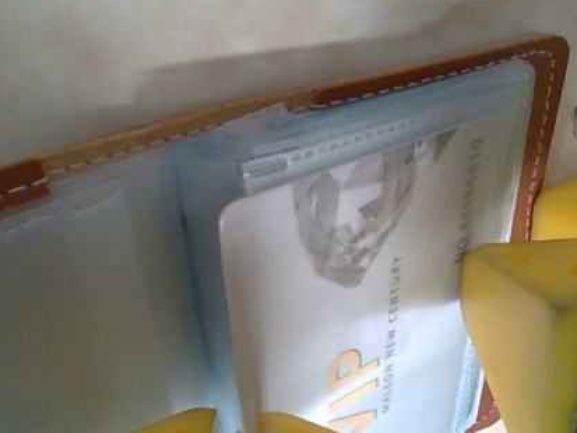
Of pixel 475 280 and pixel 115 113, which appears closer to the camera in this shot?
pixel 115 113

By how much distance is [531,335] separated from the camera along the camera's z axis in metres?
0.082

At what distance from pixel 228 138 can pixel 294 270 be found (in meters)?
0.022

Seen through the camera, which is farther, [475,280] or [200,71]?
[475,280]

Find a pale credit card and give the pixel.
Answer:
[355,302]

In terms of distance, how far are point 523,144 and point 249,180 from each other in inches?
2.38

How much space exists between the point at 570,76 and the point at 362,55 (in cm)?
5.4

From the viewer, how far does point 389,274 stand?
0.315 feet

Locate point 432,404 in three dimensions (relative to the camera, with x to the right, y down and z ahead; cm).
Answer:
(3.1, 4.1, 12.1)

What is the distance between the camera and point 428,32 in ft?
0.323

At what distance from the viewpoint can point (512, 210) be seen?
0.113 metres

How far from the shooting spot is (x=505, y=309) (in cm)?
9.1

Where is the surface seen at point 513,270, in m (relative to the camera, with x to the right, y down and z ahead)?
(0.035, 0.009, 0.090)

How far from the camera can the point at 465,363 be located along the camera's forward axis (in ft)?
0.400

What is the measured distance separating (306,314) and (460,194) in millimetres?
35

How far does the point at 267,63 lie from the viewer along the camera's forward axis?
0.281 feet

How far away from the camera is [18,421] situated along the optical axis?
0.084 metres
